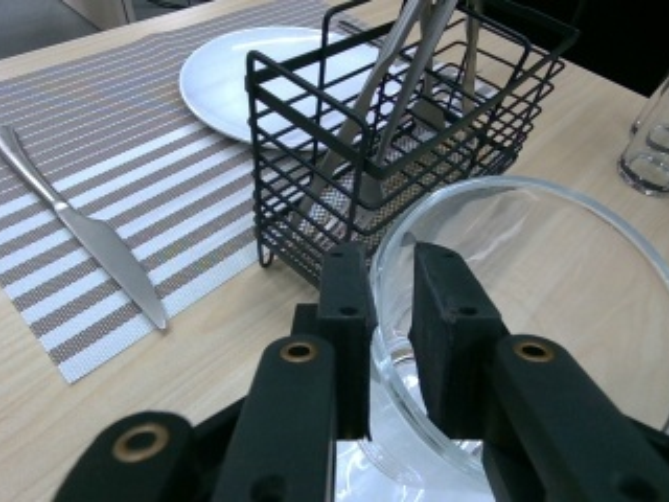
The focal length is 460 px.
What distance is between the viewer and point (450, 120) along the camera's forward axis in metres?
0.308

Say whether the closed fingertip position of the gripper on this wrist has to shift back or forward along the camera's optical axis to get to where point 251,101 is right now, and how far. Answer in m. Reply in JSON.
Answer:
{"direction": "forward", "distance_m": 0.085}

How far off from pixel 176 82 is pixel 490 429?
433 mm

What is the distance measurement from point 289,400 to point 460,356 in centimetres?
3.1

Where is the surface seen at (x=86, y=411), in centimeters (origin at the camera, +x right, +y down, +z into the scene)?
(-12.5, 8.1, 23.3)

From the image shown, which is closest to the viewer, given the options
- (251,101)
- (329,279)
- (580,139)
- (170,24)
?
(329,279)

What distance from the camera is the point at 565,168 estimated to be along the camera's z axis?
0.393 m

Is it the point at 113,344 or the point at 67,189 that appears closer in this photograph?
the point at 113,344

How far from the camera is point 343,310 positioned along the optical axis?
0.081m

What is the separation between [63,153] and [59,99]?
75 millimetres

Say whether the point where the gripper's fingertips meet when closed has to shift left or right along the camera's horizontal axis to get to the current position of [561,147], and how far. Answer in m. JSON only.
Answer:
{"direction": "right", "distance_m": 0.197}

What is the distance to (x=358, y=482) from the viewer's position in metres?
0.212

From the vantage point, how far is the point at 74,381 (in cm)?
24.2

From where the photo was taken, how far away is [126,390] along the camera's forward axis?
0.792 ft

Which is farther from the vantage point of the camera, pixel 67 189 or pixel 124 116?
pixel 124 116

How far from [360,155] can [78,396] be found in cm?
19.3

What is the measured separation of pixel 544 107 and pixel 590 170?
0.096 meters

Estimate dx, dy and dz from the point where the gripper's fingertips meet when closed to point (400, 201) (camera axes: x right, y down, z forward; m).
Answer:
(0.035, -0.044, 0.219)

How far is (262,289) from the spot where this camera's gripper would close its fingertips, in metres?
0.185

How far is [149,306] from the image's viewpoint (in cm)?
26.7

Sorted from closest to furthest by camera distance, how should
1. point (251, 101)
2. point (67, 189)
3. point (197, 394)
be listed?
point (251, 101), point (197, 394), point (67, 189)

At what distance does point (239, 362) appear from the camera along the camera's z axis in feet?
0.840

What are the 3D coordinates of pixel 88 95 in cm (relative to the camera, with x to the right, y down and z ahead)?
(-21.3, -13.6, 40.1)

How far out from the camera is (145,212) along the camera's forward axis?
0.320 metres

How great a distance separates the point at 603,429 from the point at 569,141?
17.03 inches

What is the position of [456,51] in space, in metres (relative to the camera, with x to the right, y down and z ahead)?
(0.141, -0.229, 0.514)

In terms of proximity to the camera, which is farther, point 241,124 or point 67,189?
point 241,124
